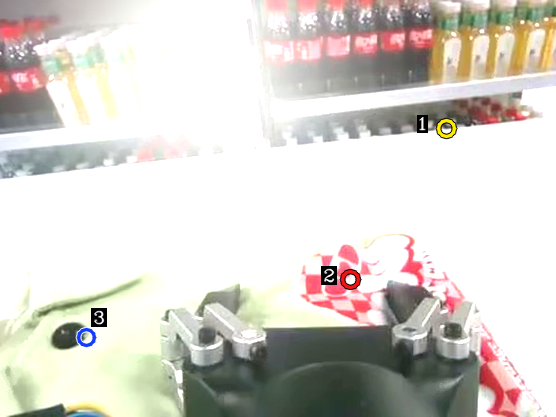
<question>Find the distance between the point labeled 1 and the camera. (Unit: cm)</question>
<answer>110.0</answer>
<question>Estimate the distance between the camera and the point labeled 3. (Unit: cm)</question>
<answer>21.6</answer>
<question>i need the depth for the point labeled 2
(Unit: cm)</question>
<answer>22.1</answer>
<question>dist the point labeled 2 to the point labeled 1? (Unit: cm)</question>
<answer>104.0</answer>
